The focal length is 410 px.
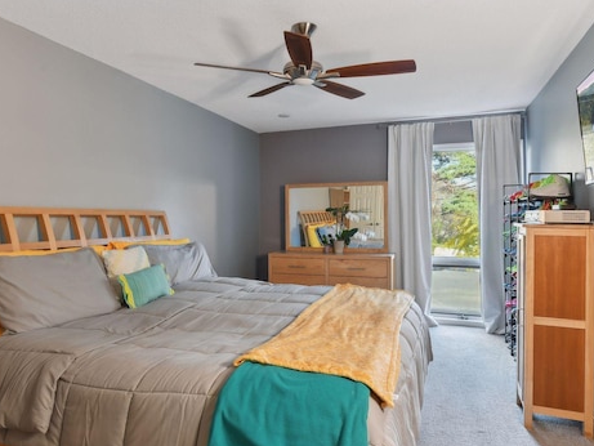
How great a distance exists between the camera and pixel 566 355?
246 cm

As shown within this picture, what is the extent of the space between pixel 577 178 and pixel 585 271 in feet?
2.67

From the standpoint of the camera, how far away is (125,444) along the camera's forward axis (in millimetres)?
1412

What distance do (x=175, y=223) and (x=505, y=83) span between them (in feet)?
10.7

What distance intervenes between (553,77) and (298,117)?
2475 millimetres

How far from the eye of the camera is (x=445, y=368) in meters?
3.50

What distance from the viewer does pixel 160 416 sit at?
4.55ft

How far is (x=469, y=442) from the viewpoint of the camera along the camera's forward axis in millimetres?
2326

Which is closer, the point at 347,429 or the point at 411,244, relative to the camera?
the point at 347,429

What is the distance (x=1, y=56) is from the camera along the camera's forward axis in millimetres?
2376

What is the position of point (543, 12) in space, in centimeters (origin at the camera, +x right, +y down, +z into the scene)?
(142, -122, 247)

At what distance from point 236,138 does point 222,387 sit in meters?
4.01

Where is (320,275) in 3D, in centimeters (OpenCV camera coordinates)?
(26, 62, 481)

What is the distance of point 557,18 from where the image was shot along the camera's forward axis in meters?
2.55

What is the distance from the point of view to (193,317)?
2.24 meters

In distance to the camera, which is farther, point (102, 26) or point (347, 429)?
point (102, 26)

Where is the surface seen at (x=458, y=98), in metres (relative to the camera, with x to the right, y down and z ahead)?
(1.59, -1.23, 4.16)

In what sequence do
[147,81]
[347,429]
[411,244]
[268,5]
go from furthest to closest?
[411,244] → [147,81] → [268,5] → [347,429]

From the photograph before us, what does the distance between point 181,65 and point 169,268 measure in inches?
61.2

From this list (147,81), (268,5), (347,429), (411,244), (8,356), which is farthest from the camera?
(411,244)

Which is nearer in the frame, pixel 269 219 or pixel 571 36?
pixel 571 36

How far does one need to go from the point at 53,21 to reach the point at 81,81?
52 centimetres

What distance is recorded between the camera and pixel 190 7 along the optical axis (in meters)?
2.28
